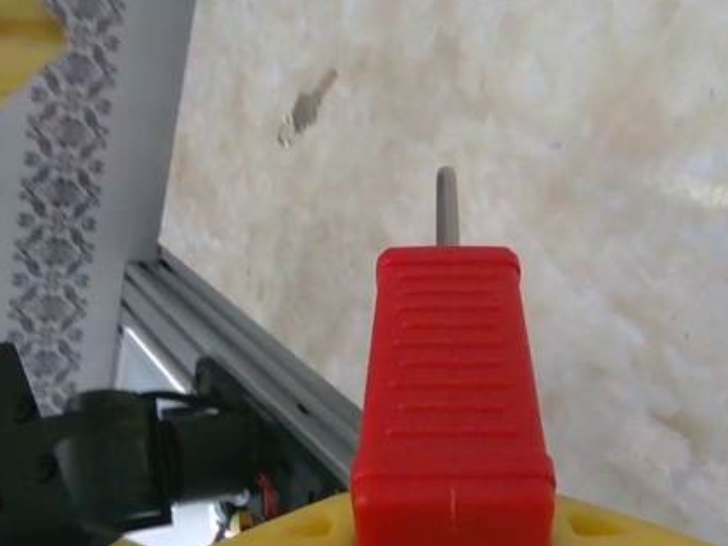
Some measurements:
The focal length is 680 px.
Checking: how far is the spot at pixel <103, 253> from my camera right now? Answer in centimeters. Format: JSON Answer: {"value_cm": 72.6}
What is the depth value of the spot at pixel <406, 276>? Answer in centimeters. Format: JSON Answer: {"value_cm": 9.4}
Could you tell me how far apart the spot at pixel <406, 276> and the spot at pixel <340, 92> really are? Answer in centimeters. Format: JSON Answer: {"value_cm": 35.7}
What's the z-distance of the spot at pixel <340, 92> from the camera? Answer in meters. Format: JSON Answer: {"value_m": 0.432}
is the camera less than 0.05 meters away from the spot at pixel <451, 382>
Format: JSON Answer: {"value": false}
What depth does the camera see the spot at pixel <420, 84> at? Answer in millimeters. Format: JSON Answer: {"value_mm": 371}
